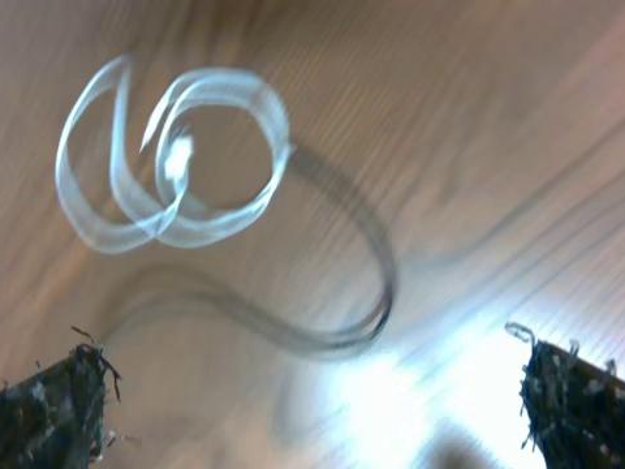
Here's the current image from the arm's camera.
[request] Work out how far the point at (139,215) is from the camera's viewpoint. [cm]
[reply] 32.2 cm.
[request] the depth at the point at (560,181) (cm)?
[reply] 28.1 cm.
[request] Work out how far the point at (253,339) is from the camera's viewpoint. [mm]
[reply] 324 mm.
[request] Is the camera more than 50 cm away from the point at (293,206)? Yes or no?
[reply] No.
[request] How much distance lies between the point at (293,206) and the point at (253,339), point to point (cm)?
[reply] 10.7 cm.
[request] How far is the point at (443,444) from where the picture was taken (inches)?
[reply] 12.4 in.
